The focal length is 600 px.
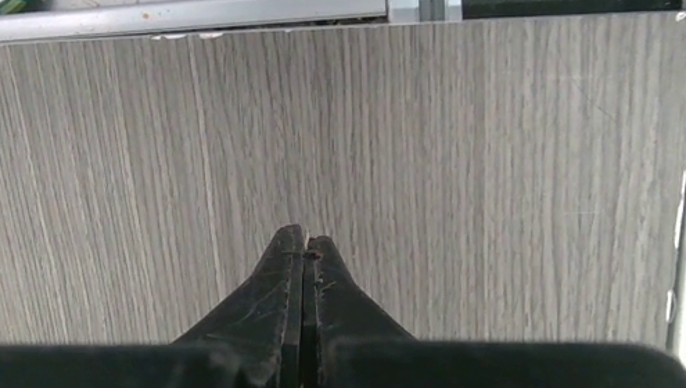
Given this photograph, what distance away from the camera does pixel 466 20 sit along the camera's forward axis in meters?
0.183

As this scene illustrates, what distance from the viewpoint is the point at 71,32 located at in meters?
0.215

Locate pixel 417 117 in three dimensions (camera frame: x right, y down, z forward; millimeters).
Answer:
(24, -25, 192)

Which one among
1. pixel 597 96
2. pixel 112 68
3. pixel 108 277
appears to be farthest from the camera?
pixel 108 277

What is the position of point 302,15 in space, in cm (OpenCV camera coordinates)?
(-1.4, -6.1, 20.2)

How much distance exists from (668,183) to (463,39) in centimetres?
7.6

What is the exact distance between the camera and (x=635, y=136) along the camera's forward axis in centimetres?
18.3

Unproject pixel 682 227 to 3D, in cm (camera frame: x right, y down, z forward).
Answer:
(10.5, 1.0, 19.0)

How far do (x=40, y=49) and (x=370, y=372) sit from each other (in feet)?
0.696

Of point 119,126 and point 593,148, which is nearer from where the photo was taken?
point 593,148

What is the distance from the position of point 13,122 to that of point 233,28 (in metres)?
0.092

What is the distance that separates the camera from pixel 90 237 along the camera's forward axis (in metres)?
0.226

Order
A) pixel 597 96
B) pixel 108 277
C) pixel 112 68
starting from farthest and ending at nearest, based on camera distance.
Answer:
pixel 108 277
pixel 112 68
pixel 597 96

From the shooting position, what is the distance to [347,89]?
0.634 ft

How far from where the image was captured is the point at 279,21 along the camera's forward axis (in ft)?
0.665

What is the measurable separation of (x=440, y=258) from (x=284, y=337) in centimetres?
12.8

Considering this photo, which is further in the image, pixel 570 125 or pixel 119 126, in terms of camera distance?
pixel 119 126

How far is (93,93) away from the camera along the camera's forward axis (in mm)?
208

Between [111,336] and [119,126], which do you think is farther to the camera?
[111,336]

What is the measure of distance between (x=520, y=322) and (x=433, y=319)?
0.029 m

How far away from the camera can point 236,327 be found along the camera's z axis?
3.42 inches

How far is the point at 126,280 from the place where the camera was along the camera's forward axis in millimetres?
229

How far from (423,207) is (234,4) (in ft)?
0.313
